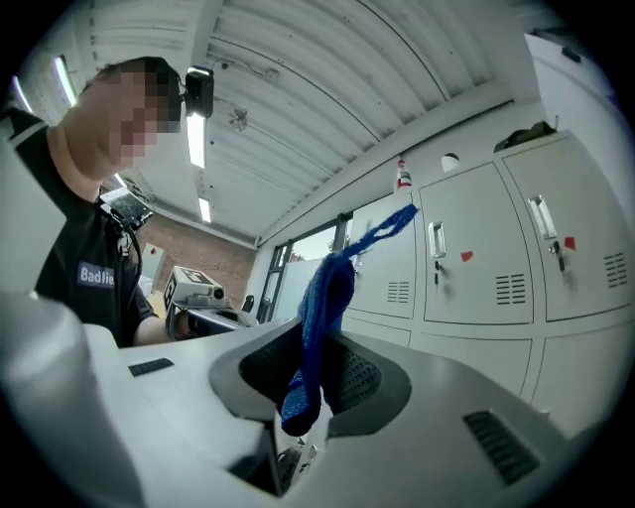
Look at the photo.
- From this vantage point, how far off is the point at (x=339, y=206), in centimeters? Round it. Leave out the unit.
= 195
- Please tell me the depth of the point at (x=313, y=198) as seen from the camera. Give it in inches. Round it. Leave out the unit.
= 82
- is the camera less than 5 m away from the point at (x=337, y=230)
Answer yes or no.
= Yes
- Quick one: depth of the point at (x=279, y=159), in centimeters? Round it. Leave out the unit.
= 164
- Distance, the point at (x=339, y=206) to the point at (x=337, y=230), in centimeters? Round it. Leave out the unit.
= 32
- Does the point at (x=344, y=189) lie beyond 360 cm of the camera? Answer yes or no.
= No
